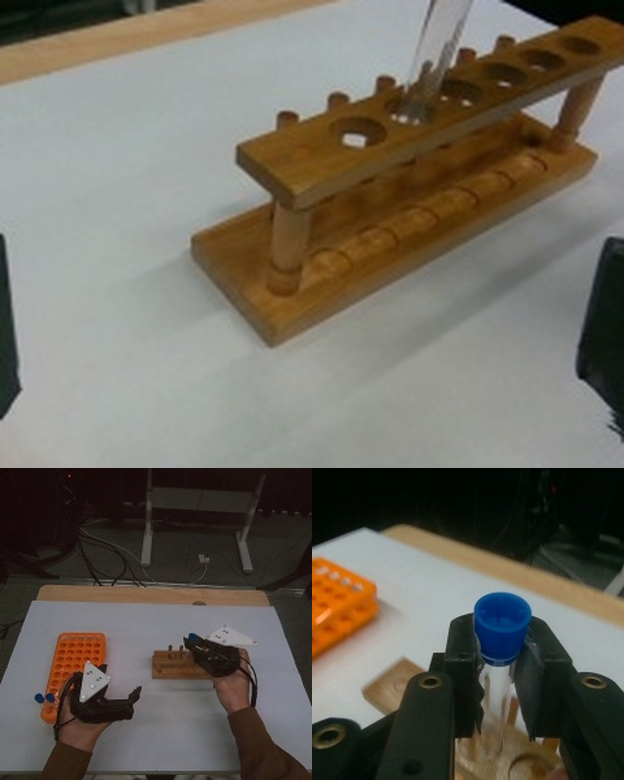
Measured in 3D, the distance from the spot at pixel [537, 229] to the tube located at [442, 37] is 15.0cm.
The camera sees the tube located at [442, 37] at a depth of 24.0cm.
The spot at pixel [95, 206] lies at roughly 32.0cm from the camera.
Seen from the camera, the spot at pixel [152, 421] lies at a depth of 23.4cm.
